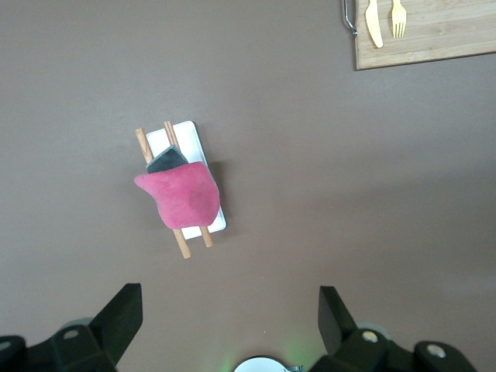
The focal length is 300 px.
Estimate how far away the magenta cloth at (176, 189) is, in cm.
49.7
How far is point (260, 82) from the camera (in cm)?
60.6
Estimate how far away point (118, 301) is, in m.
0.131
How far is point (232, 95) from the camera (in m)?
0.612
